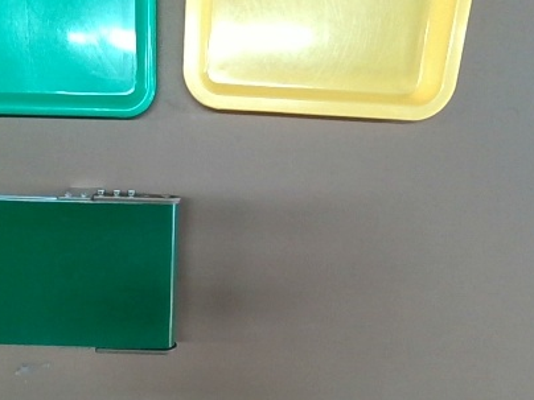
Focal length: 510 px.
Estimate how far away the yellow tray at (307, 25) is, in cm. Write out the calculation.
True size: about 26.6 cm
Edge pixels: (185, 28), (465, 28)
Apparent size = 465 - 185 = 280 px
Distance from the camera = focal length * true size / apparent size = 510 * 26.6 / 280 = 48.5 cm
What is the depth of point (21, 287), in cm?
50.0
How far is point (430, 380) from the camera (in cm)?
61.1
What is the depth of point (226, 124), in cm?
52.9
